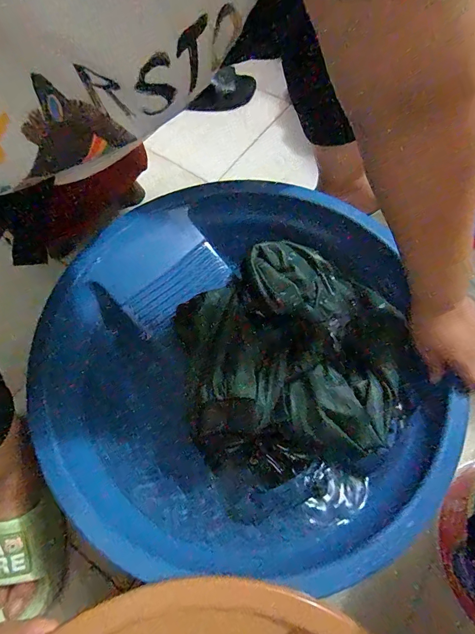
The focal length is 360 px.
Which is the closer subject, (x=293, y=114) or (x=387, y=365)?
(x=387, y=365)

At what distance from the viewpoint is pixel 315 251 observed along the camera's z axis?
523 mm

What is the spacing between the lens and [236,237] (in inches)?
20.85

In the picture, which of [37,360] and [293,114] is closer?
[37,360]

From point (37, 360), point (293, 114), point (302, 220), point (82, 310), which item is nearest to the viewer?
point (37, 360)

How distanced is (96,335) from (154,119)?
29.6cm

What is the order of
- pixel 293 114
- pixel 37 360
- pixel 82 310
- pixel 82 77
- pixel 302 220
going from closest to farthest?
pixel 82 77, pixel 37 360, pixel 82 310, pixel 302 220, pixel 293 114

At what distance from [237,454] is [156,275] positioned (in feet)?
0.834

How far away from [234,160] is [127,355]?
552 millimetres

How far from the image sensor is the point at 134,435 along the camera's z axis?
0.427m

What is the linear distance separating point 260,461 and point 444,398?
0.217 m

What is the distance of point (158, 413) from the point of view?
44.7cm

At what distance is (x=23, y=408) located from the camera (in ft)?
1.291

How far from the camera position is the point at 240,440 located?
0.440 metres

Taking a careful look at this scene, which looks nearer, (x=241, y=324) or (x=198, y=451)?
(x=198, y=451)

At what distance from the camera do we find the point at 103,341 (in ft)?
1.489

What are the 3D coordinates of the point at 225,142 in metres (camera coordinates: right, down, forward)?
(-0.026, -0.384, 0.801)

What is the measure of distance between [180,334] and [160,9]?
356 millimetres

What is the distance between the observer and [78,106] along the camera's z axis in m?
0.205

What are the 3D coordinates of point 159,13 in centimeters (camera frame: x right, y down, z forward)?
(-3.8, -14.7, 17.6)

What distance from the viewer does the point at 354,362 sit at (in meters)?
0.459

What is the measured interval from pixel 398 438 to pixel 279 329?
0.601ft

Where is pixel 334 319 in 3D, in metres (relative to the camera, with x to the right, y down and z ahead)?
(0.130, 0.003, 0.492)
